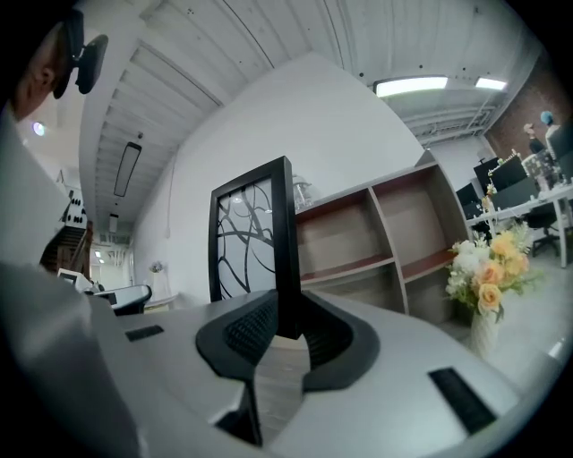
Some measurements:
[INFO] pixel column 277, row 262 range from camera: 4.6 inches
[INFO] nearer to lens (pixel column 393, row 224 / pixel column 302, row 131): Pixel column 393, row 224
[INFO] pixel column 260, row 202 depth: 5.1 inches
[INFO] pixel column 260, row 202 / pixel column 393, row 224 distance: 19.4 inches
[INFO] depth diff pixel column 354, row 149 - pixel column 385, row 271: 4.0 inches
